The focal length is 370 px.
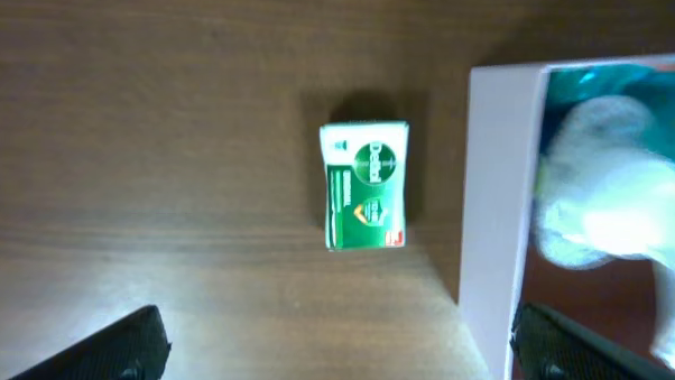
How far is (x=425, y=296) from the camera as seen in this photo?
29.5 cm

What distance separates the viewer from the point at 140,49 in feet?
0.799

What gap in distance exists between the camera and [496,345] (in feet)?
0.692

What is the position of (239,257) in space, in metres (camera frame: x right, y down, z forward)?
(-0.077, 0.053, 0.288)

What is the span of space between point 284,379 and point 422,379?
12.4cm

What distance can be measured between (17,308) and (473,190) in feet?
1.250

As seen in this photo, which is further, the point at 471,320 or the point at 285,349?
the point at 285,349

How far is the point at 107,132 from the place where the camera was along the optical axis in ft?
0.855

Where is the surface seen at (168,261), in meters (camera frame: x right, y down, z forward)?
(-0.134, 0.057, 0.291)

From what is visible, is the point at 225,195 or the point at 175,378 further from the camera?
the point at 175,378

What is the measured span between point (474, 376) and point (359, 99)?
262 millimetres

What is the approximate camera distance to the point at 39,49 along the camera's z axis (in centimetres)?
24.5

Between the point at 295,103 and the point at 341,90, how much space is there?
33 millimetres

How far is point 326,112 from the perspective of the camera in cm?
25.3

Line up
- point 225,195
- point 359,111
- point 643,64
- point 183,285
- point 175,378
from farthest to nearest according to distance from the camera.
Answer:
1. point 175,378
2. point 183,285
3. point 225,195
4. point 359,111
5. point 643,64

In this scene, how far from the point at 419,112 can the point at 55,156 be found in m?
0.265

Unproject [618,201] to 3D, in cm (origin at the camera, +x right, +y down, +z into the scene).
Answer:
(10.7, 0.4, 13.5)

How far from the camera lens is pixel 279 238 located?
11.12 inches

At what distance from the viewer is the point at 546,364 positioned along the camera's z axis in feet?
0.264

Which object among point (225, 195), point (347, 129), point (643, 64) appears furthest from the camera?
point (225, 195)

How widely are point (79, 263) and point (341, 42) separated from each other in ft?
0.879

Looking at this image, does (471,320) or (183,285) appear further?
(183,285)

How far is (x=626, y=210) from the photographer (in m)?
0.133
